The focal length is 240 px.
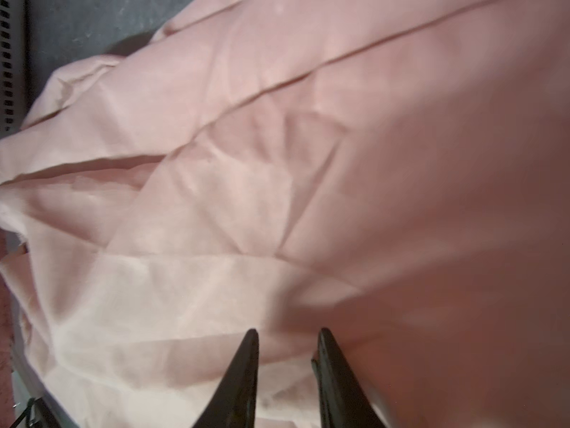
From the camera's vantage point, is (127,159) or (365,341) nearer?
(365,341)

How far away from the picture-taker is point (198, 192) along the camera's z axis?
0.345 feet

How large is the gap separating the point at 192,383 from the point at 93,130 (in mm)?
130

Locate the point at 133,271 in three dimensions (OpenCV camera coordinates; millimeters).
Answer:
(-70, 25, 110)

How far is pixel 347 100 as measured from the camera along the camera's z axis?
83mm

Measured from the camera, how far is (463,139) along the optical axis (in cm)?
8.0

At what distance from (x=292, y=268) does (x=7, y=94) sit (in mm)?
438

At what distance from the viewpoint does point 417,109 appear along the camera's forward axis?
8.0cm

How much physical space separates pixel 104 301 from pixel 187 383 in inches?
2.14

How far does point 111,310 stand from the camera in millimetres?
117

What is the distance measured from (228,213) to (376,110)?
0.225 feet

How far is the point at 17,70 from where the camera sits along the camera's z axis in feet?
0.98

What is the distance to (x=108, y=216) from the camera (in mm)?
119

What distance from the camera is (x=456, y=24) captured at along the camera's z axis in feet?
0.24

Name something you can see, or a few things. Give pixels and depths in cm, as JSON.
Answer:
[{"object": "pink shorts", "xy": [242, 167], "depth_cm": 9.3}]

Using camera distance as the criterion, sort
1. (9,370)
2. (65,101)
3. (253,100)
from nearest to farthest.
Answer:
(253,100), (65,101), (9,370)

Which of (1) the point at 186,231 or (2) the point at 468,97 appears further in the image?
(1) the point at 186,231

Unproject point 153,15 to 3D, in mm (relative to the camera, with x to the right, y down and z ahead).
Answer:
(-92, -130, 164)
